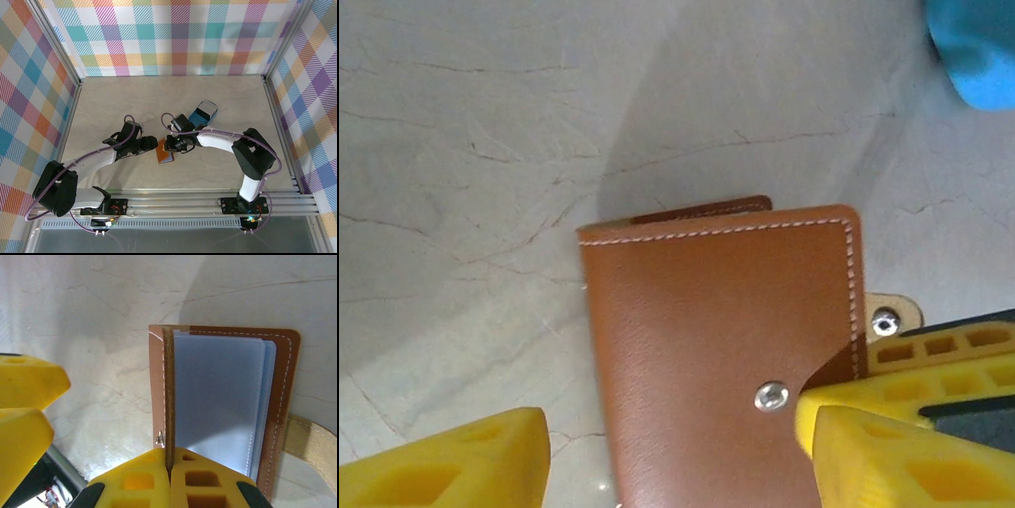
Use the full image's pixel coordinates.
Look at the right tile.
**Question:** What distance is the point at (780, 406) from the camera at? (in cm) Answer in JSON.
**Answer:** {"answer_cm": 14.0}

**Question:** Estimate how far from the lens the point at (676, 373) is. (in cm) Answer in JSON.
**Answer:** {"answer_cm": 14.3}

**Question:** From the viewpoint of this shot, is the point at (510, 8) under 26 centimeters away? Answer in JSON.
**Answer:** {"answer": true}

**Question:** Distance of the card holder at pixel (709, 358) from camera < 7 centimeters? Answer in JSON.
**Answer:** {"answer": false}

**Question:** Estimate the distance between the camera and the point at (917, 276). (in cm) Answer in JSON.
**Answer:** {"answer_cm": 26.4}

